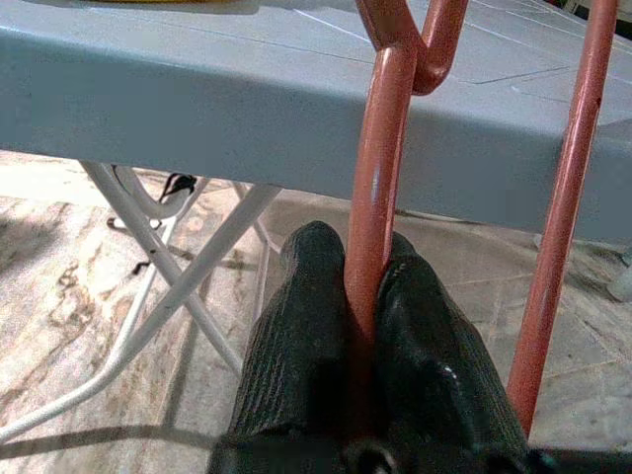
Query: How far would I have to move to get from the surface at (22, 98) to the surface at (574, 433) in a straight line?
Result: Around 107.8 centimetres, point to point.
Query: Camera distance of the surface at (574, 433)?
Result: About 85.4 centimetres from the camera.
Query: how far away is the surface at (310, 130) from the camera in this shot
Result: Depth: 12.0 centimetres.
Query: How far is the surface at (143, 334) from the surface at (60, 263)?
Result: Best guess: 54.9 centimetres.
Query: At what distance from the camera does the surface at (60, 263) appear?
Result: About 93.1 centimetres from the camera.
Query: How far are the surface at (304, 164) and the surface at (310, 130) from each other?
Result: Somewhere around 1.2 centimetres.
